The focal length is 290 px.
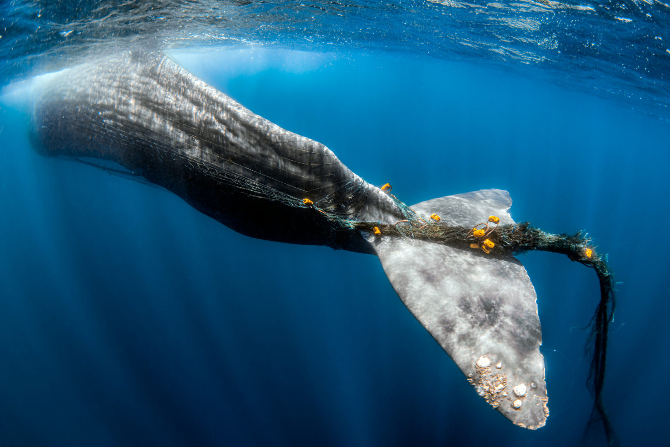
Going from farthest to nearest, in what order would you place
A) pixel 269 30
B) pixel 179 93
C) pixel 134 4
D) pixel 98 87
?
pixel 269 30
pixel 134 4
pixel 98 87
pixel 179 93

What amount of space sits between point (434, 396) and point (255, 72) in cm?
4720

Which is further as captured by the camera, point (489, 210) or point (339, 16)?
point (339, 16)

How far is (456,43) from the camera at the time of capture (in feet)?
55.0

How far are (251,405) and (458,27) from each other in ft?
63.1

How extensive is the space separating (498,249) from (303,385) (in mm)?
12261

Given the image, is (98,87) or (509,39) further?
(509,39)

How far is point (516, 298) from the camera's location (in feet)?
9.46

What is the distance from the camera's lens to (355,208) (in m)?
3.92

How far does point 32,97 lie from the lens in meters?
9.84

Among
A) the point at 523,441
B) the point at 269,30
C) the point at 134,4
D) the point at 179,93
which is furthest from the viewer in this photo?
the point at 269,30

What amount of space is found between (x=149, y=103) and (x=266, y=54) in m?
24.2

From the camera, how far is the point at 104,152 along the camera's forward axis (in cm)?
548

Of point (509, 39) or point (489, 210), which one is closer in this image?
point (489, 210)

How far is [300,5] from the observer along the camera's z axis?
10.8 metres

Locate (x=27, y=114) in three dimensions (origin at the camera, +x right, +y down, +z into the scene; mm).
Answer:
(-11882, -4202, 11359)

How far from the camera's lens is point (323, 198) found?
3.77 m

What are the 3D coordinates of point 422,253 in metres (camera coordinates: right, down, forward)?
(0.99, 0.34, 3.34)

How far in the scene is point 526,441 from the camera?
40.5 feet

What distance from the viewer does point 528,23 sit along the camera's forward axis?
37.3ft

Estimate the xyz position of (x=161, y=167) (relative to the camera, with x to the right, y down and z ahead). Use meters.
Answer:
(-2.58, -0.83, 4.38)

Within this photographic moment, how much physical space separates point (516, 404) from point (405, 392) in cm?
1279

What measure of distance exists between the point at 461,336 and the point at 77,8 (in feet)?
37.0
